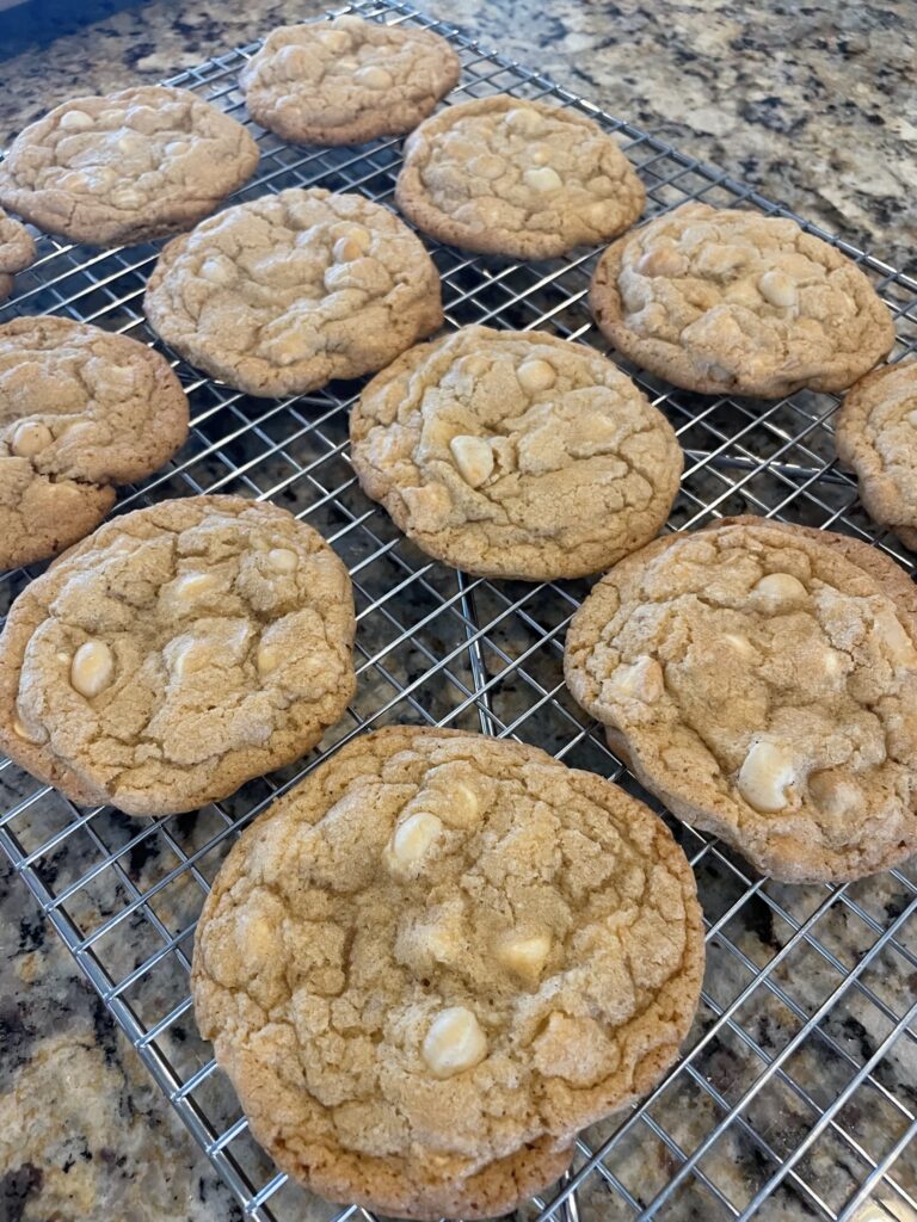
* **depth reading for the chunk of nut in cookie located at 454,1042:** 23.3 centimetres.
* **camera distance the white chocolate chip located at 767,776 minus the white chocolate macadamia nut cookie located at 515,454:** -5.2 centimetres.
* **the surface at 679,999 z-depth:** 24.3 centimetres.
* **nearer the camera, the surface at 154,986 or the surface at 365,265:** The surface at 154,986.
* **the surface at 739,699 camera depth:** 27.4 centimetres.
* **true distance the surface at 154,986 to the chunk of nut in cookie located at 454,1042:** 6.6 centimetres.
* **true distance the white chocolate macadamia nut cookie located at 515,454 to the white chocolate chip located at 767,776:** 10.1 centimetres.
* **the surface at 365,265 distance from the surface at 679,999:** 20.9 centimetres.
